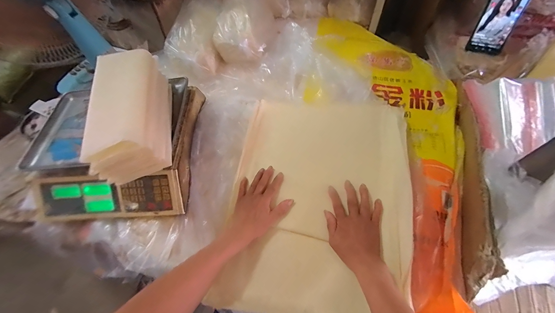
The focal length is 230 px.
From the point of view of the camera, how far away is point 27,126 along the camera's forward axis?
0.698 meters

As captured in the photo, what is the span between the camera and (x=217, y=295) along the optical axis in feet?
1.366

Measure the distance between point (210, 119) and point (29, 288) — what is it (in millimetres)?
1088

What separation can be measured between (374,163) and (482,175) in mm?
185

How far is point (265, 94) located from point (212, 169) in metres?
0.261

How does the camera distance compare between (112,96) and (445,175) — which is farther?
(445,175)

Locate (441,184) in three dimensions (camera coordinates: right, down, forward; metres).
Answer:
(0.348, 0.060, 0.497)

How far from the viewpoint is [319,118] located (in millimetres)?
619

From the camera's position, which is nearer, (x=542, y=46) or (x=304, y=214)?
(x=304, y=214)

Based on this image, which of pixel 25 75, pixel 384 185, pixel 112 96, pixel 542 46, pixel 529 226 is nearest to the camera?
pixel 529 226

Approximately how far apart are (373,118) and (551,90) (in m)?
0.346

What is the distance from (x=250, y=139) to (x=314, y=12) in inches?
22.01

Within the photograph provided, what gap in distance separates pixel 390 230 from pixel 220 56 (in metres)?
0.663

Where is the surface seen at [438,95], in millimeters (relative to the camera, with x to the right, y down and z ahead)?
(429, -161, 623)

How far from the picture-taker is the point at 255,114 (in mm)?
609

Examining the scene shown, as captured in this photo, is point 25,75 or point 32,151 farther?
point 25,75

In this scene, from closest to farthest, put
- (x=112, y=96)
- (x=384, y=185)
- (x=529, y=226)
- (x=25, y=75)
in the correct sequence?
(x=529, y=226)
(x=112, y=96)
(x=384, y=185)
(x=25, y=75)

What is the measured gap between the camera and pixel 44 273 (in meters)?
1.011

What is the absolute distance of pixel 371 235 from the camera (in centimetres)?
41.3

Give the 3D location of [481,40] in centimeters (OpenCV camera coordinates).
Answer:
(52.4, -29.9, 60.1)

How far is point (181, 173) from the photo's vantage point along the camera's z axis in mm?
488

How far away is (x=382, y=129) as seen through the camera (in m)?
0.555

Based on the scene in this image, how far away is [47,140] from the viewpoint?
20.74 inches
